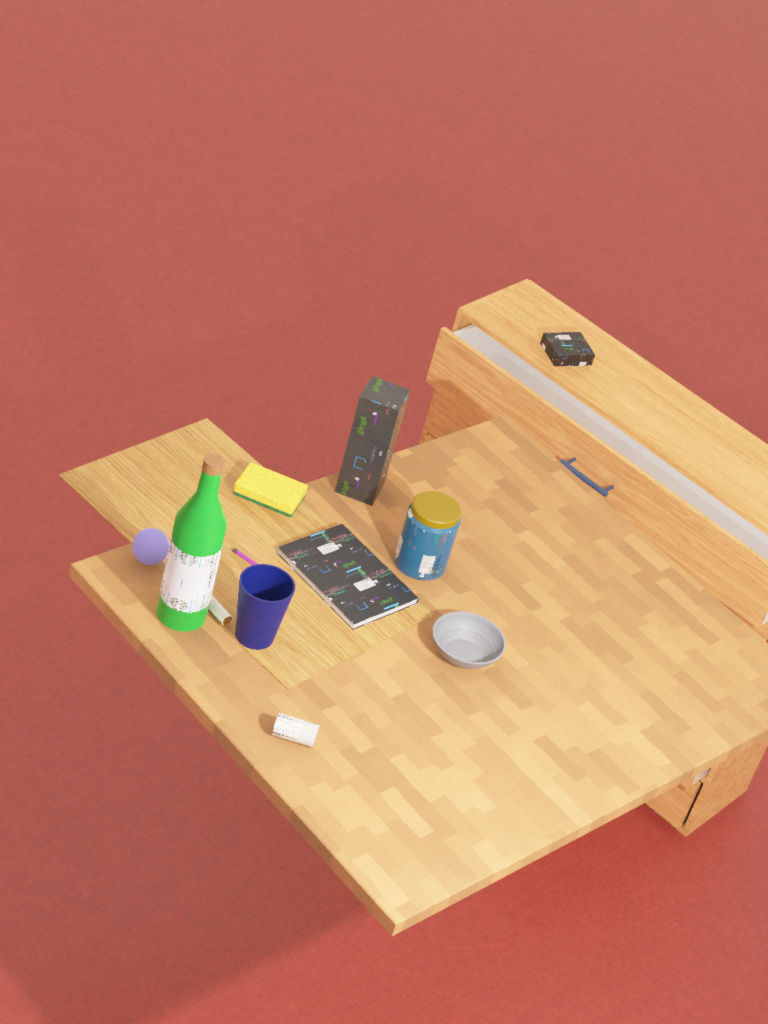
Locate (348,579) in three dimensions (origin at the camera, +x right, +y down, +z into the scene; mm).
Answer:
(-56, 106, 3262)

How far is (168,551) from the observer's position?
3.051 m

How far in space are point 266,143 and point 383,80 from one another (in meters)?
0.633

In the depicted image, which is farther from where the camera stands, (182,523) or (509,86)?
(509,86)

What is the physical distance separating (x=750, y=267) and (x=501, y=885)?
104.07 inches

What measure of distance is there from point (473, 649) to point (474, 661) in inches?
1.06

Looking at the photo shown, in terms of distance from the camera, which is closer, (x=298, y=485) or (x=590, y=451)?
(x=298, y=485)

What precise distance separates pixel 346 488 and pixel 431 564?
23.1 centimetres

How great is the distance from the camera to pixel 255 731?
298.4 cm

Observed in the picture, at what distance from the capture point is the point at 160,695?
4209 millimetres

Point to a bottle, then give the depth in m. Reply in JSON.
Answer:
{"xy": [194, 553], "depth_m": 3.009}

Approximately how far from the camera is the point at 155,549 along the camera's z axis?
3.168 m

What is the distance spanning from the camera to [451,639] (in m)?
3.220

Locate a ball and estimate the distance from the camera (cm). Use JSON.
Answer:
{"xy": [150, 546], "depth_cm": 316.6}

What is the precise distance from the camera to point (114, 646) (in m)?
4.288

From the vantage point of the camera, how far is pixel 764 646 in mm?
3383

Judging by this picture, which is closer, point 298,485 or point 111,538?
point 298,485

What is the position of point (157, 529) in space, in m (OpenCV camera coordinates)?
(-0.347, 0.027, 3.191)

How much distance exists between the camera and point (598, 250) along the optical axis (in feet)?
19.538
